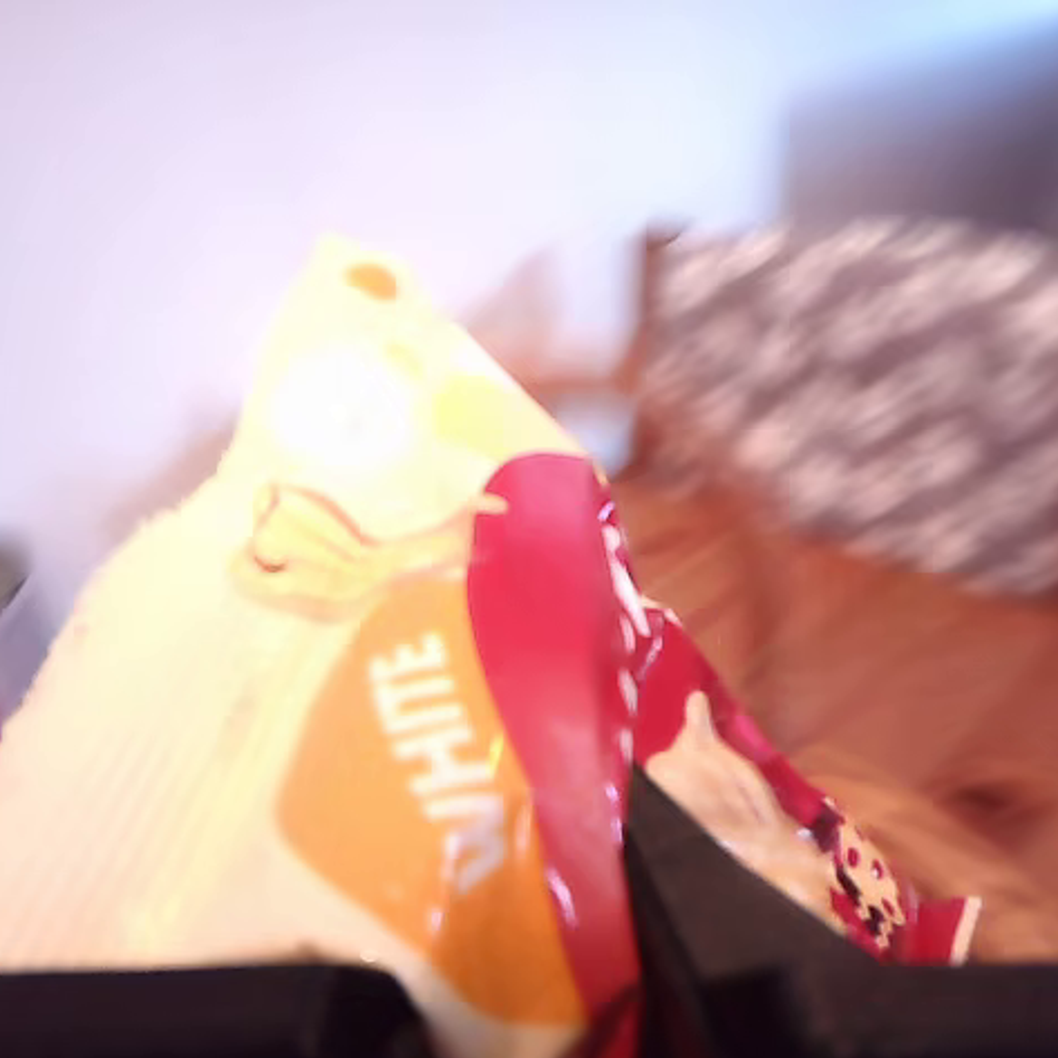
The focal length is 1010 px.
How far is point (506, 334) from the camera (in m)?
0.70
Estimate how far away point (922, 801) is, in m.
0.43
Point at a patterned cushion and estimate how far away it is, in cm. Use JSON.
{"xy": [907, 379], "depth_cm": 54.8}
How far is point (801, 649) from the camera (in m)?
0.53
